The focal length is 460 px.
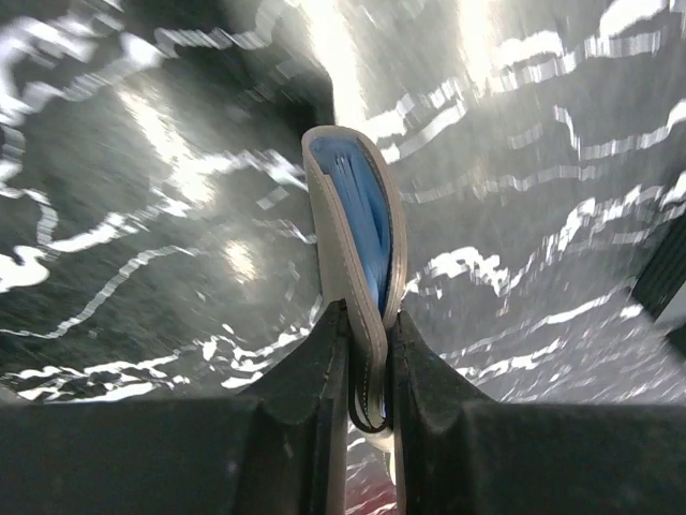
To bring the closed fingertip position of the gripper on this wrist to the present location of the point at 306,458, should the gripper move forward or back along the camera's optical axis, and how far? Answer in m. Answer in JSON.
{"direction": "back", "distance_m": 0.101}

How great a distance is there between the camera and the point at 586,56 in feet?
0.559

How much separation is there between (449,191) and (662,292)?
0.190 m

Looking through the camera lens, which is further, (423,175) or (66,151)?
(423,175)

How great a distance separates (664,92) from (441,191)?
0.109m

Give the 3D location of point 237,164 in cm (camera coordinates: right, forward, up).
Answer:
(-3.6, 16.3, 3.2)

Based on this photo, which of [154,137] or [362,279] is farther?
[154,137]

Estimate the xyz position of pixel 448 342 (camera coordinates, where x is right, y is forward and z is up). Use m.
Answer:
(0.066, 0.284, -0.053)

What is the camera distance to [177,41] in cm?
13.2

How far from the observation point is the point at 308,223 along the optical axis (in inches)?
7.47

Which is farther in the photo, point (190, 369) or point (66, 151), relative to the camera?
point (190, 369)

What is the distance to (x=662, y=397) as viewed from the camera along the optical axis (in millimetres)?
509

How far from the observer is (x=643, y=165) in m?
0.222

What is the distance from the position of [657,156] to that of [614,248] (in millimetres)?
64

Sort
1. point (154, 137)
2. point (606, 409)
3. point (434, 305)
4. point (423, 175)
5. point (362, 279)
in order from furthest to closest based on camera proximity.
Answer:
point (434, 305), point (423, 175), point (154, 137), point (362, 279), point (606, 409)

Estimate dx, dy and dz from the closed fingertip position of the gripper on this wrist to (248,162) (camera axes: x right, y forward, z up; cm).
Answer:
(-4.2, 1.5, 5.2)

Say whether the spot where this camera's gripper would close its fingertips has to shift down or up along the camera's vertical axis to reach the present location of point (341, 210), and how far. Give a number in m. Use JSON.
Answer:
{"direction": "up", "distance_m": 0.031}

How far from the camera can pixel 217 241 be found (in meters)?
0.184

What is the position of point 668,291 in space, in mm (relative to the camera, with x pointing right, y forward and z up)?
(209, 280, -22)

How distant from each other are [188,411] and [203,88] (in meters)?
0.129

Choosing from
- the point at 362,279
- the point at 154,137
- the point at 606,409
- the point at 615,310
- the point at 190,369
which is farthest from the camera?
the point at 615,310

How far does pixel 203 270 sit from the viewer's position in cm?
19.1

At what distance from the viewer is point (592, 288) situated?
289 mm

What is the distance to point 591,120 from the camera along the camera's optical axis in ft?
0.632

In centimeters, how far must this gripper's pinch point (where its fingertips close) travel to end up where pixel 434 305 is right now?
11.1

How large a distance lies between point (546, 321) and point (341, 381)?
25.6 centimetres

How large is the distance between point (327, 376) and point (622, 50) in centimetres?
17.4
